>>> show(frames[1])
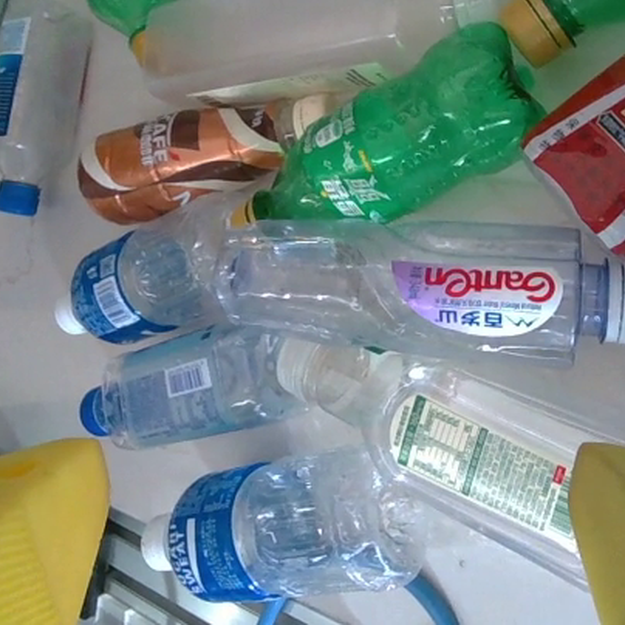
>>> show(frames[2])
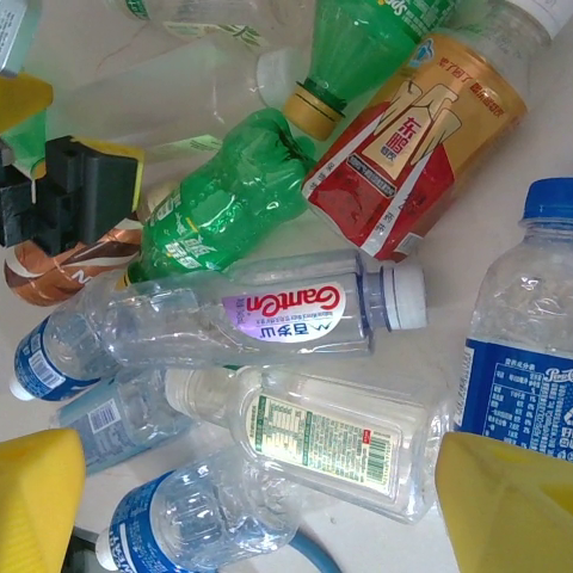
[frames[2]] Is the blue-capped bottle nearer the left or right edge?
right
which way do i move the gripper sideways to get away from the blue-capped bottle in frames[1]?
right
